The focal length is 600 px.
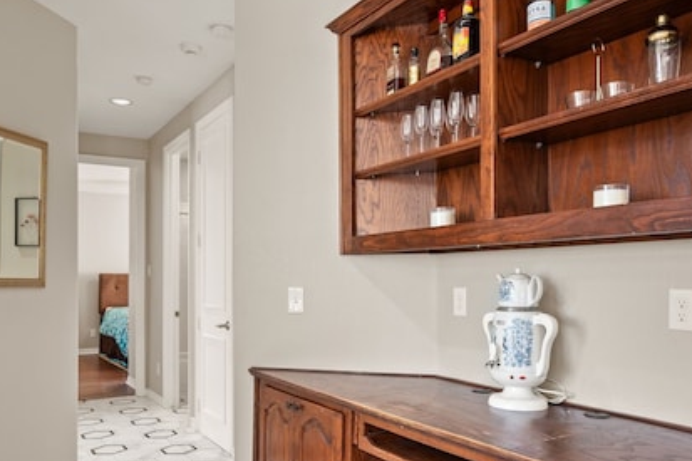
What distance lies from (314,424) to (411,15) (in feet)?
5.37

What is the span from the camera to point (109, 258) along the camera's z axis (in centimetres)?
905

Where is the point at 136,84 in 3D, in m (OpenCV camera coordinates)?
(-1.49, -1.03, 4.34)

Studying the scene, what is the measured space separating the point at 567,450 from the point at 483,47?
1209 mm

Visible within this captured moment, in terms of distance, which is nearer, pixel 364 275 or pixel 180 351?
pixel 364 275

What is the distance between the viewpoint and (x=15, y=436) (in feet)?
9.26

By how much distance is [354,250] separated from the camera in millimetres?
2502

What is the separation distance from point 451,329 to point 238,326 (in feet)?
3.28

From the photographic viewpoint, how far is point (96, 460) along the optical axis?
3.64 meters

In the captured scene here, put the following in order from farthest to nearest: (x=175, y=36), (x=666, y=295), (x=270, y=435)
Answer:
(x=175, y=36), (x=270, y=435), (x=666, y=295)

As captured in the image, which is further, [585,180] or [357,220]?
[357,220]

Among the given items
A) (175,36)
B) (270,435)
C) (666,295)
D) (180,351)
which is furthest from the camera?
(180,351)

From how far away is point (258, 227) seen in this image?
2809mm

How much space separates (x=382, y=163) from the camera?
2431 millimetres

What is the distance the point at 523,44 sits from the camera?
1.81m

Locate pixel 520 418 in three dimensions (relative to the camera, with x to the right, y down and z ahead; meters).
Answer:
(0.52, 0.56, 1.75)

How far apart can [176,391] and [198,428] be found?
2.62ft

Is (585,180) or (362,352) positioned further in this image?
(362,352)

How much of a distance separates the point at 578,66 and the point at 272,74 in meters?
1.45

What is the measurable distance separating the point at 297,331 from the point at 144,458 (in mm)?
1753

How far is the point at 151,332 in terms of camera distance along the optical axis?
5.42 metres

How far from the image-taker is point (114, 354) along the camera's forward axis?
7.46 metres

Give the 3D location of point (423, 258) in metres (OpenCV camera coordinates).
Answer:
(0.33, 0.13, 2.55)
